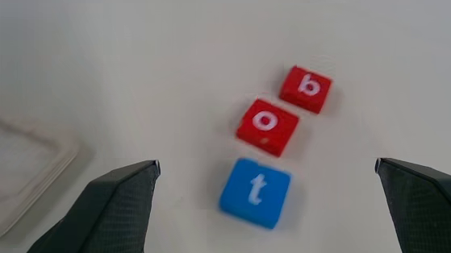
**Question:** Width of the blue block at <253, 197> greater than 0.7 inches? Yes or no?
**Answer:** yes

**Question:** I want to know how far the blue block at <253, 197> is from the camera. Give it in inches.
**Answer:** approximately 6.4 inches

